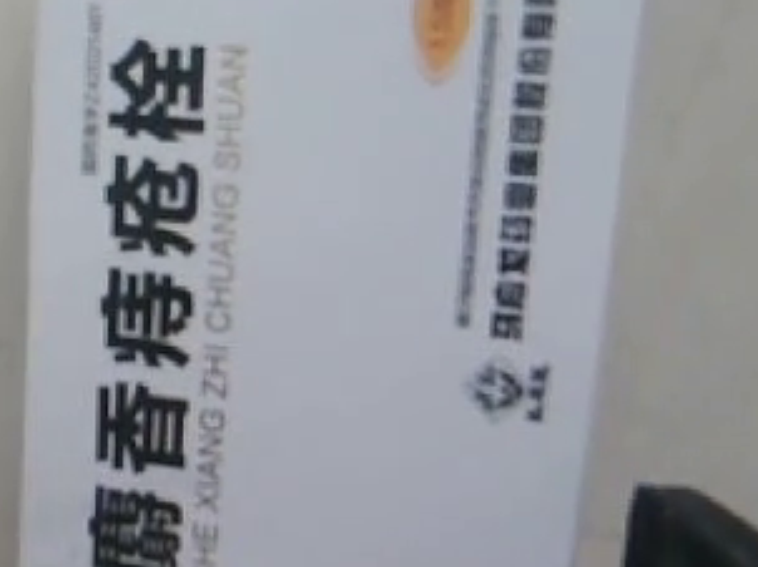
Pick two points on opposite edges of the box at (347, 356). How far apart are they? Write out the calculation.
Physical span ≈ 5.7 cm
Edges: (30, 344), (596, 367)
Apparent span = √((596 − 30)² + (367 − 344)²) = 566 px
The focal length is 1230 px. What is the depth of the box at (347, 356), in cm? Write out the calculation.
Depth = focal length × physical span ÷ apparent span = 1230 × 5.7 ÷ 566 = 12.4 cm
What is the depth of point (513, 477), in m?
0.12
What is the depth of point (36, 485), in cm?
13.2
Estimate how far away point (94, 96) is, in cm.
12.6
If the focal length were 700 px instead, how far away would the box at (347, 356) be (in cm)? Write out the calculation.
Depth = focal length × physical span ÷ apparent span = 700 × 5.7 ÷ 566 = 7.0 cm
